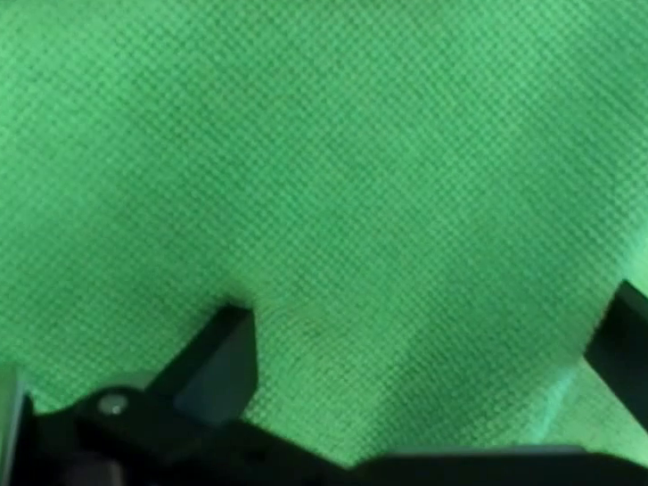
range to the cloth located at (310, 132) = 0.135 m
the surface at (627, 471) distance to camera = 0.094 m
the surface at (82, 170) camera depth = 0.131 m
the surface at (118, 257) depth (from camera) = 0.137 m
farther from camera (the surface at (590, 484) vs the surface at (58, 259)) = the surface at (58, 259)
